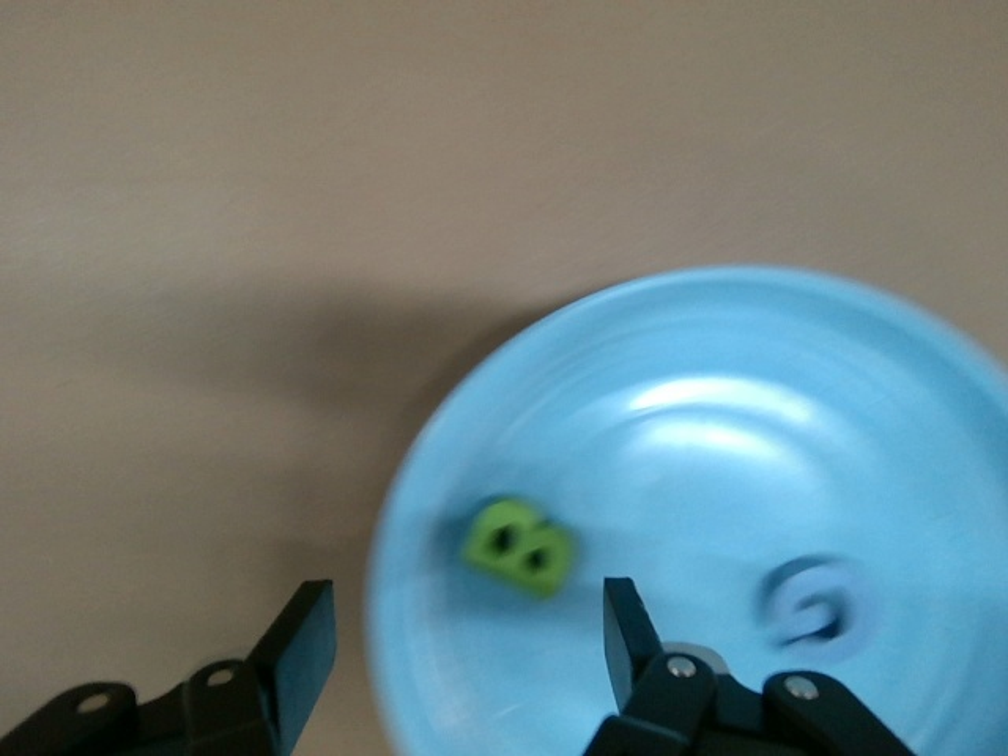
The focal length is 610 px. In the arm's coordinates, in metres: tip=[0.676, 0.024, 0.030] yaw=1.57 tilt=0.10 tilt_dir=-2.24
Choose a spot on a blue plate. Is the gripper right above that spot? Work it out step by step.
Blue plate: pixel (758, 441)
Going straight down, the gripper lands at: (476, 572)
Offset right in the image ≈ 0.086 m
Offset up in the image ≈ 0.039 m
Image right, in the arm's axes = (cos(yaw), sin(yaw)) = (cos(1.57), sin(1.57)) = (0.001, 1.000)
Image up, in the arm's axes = (-sin(yaw), cos(yaw)) = (-1.000, 0.001)
Move = offset right × image right + offset up × image up = 0.086 × (0.001, 1.000) + 0.039 × (-1.000, 0.001) = (-0.039, 0.086) m
New position = tip + move = (0.676, 0.024) + (-0.039, 0.086) = (0.637, 0.110) m
Distance to move = √((-0.039)² + 0.086²) = 0.094 m
Lined up (within 0.02 m)? 0.094 ≥ 0.02, so no
